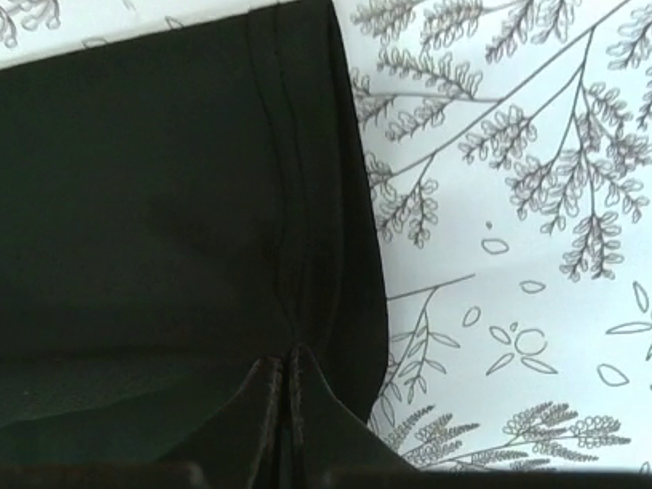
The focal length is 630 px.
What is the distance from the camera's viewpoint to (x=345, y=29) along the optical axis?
16.4 centimetres

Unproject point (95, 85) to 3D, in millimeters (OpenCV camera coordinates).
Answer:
(-64, -44, 172)

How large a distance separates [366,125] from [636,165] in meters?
0.069

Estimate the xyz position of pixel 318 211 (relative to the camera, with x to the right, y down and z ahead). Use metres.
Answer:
(-0.002, -0.009, 0.173)

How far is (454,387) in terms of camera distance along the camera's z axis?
0.180 metres

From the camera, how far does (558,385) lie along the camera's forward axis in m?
0.177

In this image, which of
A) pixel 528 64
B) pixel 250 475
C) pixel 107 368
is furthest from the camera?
pixel 107 368

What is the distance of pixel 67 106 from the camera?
17.4 centimetres

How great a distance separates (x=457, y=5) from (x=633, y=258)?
8.0cm

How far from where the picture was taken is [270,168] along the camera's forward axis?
0.565 feet

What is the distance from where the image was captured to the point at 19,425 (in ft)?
0.658

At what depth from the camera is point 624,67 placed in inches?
6.29

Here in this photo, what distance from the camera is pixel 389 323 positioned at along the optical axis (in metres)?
0.178

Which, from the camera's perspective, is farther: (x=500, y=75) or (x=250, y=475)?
(x=500, y=75)

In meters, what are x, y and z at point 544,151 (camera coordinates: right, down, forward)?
(0.056, -0.024, 0.165)

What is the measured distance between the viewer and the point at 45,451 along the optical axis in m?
0.202

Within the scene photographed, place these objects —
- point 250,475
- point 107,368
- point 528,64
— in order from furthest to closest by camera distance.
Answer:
point 107,368
point 528,64
point 250,475

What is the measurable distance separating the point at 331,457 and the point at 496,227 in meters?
0.104

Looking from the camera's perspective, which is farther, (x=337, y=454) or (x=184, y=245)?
(x=184, y=245)

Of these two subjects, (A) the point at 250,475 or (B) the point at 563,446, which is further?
(B) the point at 563,446

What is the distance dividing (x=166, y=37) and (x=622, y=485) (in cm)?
16.1

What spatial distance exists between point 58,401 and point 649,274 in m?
0.179
